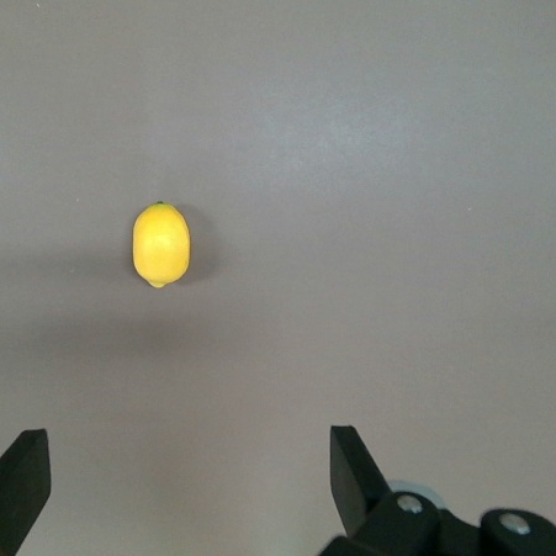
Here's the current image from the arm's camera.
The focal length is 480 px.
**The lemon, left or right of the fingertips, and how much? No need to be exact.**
49 mm left

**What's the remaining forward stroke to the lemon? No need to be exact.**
332 mm

